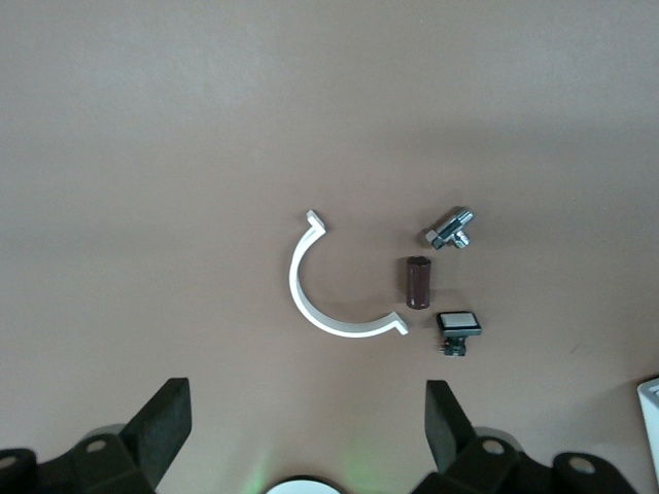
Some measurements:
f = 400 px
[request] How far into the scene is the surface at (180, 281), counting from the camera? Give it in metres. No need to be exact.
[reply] 0.52 m
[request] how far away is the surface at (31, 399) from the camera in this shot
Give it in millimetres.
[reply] 586 mm
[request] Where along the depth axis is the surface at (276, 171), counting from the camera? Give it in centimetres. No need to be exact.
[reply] 46 cm
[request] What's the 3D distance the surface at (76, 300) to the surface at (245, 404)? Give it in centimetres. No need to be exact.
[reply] 27 cm
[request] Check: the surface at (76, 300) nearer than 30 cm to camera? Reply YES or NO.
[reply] NO
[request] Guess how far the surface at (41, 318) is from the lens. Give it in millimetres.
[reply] 536 mm
